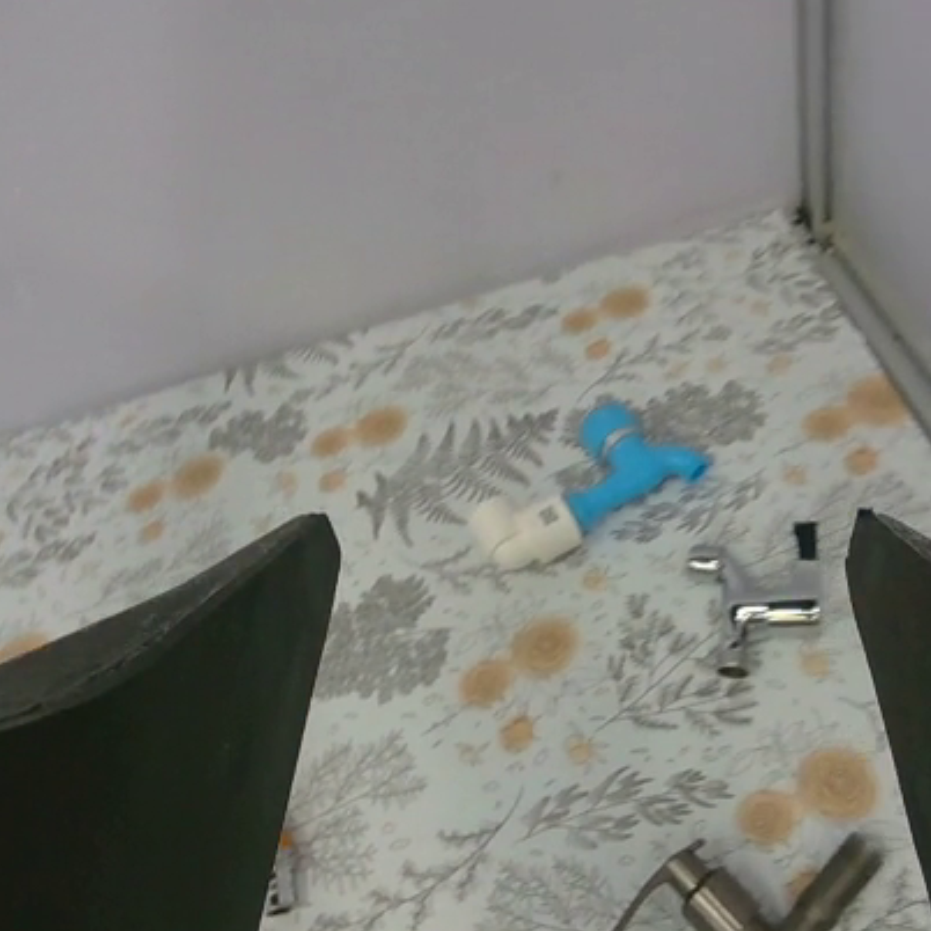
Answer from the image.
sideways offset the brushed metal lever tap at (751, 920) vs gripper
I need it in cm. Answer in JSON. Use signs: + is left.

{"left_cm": -6.9}

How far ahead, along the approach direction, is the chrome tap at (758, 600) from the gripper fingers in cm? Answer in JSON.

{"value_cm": 16.9}

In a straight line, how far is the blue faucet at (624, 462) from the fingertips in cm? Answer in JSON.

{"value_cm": 44.2}

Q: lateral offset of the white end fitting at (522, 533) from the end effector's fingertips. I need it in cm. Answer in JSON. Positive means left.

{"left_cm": 4.5}

